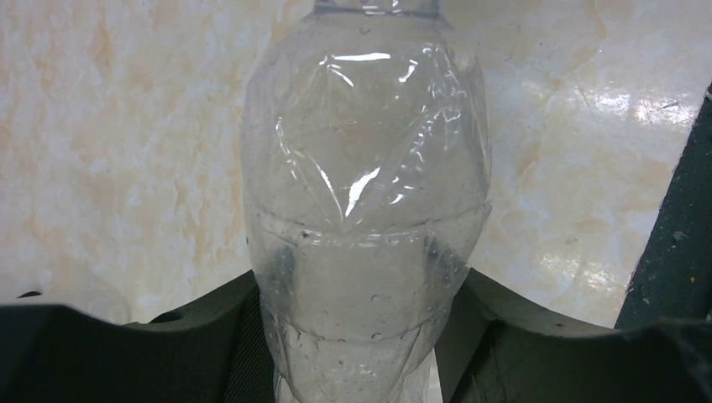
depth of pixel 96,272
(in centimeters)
33 cm
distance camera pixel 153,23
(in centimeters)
31 cm
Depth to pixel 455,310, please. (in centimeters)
11 cm
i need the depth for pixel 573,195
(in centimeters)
19 cm
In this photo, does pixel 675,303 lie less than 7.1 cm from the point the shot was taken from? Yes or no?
no
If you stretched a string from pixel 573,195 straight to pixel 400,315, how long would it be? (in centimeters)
15 cm
